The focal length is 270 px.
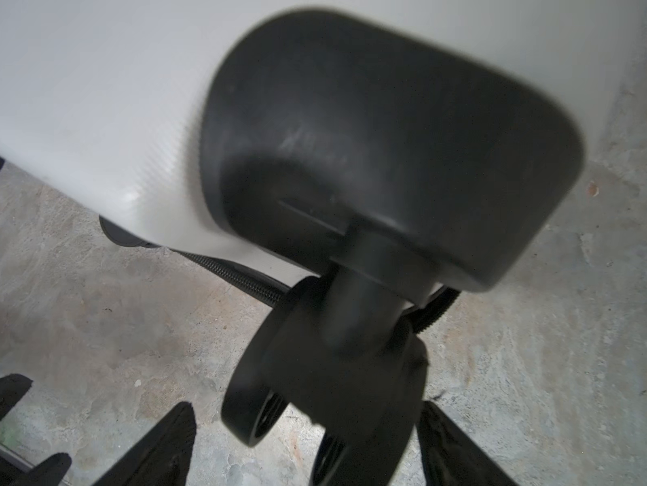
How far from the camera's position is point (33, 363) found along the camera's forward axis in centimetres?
29.1

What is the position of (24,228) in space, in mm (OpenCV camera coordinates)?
(-388, -19, 319)

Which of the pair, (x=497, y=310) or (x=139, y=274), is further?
(x=139, y=274)

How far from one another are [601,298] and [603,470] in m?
0.12

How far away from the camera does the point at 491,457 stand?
0.715 feet

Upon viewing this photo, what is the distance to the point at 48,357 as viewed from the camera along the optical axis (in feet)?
0.95

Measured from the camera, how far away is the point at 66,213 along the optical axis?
12.24 inches

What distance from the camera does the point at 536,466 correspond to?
21.4cm

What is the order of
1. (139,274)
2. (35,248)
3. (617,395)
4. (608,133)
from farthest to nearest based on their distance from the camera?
1. (35,248)
2. (139,274)
3. (608,133)
4. (617,395)

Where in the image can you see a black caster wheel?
(328, 378)

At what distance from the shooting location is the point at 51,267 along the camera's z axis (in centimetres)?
30.4

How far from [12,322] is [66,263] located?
10.8cm

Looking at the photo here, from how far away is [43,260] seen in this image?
0.31 meters

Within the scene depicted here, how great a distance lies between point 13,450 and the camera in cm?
28.0

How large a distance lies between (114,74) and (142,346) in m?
0.30

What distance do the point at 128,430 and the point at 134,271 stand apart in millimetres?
160

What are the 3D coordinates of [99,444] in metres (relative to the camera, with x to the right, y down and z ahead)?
(-0.248, 0.208, 0.265)

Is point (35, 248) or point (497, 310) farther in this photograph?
point (35, 248)
